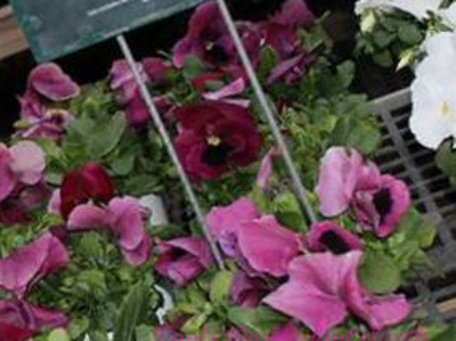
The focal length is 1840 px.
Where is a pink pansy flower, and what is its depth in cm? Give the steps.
Position in the image: (334, 295)
Edge pixels: (281, 286), (410, 311)
Size in the image = sqrt((410 - 281)^2 + (311 - 286)^2) = 131 px
Actual size ≈ 7.7 cm
Depth = focal length * actual size / size in the image = 1840 * 7.7 / 131 = 108.2 cm
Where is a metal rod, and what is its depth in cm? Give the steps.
Position in the image: (169, 147)
Edge pixels: (120, 35), (224, 268)
Size in the image = sqrt((224 - 120)^2 + (268 - 35)^2) = 255 px
Actual size ≈ 16.9 cm
Depth = focal length * actual size / size in the image = 1840 * 16.9 / 255 = 121.9 cm
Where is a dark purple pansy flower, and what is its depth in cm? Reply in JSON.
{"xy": [11, 324], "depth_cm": 117.6}
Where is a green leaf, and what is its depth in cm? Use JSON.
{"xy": [129, 316], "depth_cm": 119.0}
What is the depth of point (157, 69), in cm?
154.9
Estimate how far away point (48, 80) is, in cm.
157.4
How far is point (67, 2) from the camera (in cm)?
119.9
